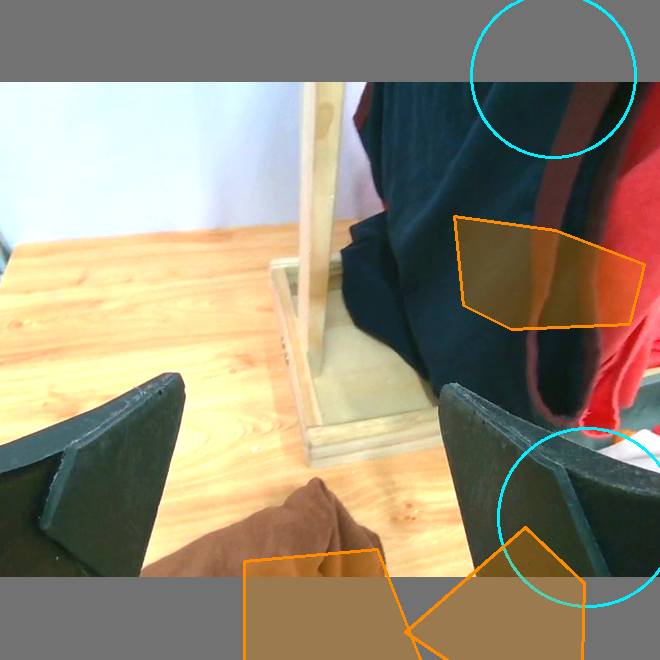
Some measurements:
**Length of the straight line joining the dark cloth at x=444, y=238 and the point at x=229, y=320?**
28.8 centimetres.

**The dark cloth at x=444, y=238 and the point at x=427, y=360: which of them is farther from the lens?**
The point at x=427, y=360.

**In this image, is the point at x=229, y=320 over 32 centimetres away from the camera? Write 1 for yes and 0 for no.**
1

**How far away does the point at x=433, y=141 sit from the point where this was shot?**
34.0 centimetres.

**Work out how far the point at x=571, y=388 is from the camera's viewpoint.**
25.9 centimetres.

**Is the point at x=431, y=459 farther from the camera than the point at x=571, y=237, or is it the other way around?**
The point at x=431, y=459.

